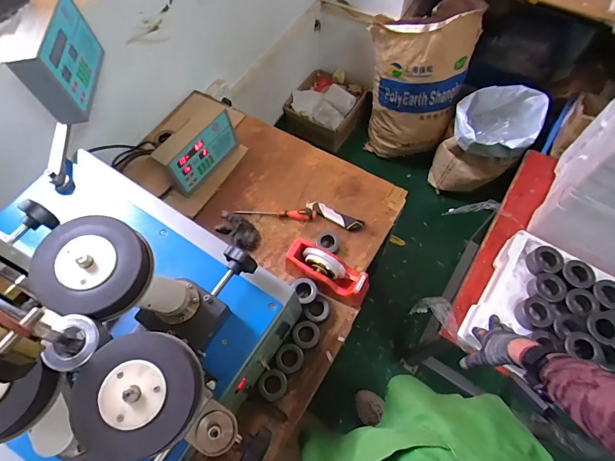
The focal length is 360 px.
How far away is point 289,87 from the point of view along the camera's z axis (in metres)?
1.738

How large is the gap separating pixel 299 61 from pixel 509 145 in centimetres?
98.9

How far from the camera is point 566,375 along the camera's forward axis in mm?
474

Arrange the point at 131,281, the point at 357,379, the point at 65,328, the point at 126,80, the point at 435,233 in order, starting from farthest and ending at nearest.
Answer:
the point at 435,233 > the point at 357,379 > the point at 126,80 > the point at 131,281 > the point at 65,328

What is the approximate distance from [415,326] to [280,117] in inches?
45.87

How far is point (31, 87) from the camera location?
0.659m

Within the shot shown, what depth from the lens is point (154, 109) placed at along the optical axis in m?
1.175

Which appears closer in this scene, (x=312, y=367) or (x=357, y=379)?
(x=312, y=367)

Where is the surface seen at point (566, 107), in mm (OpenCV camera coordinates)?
(1057, -505, 1473)

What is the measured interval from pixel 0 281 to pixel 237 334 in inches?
14.26

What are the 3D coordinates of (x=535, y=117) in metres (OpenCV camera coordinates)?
(0.942, -0.465, 1.487)

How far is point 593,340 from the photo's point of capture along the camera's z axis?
661 mm

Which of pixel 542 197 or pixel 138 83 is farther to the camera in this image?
pixel 138 83

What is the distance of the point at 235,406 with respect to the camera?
2.444 ft

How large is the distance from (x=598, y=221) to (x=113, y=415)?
0.929 m

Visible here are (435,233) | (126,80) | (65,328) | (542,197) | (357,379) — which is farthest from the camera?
(435,233)

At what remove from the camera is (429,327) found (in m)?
1.249

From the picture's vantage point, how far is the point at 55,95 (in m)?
0.679

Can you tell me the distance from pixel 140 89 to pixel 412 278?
1237 mm

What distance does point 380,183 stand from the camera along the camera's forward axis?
102.2cm

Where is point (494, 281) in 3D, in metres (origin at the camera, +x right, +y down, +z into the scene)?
(0.421, 0.116, 0.813)

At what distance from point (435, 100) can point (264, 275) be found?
46.00 inches

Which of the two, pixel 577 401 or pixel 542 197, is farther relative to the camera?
pixel 542 197
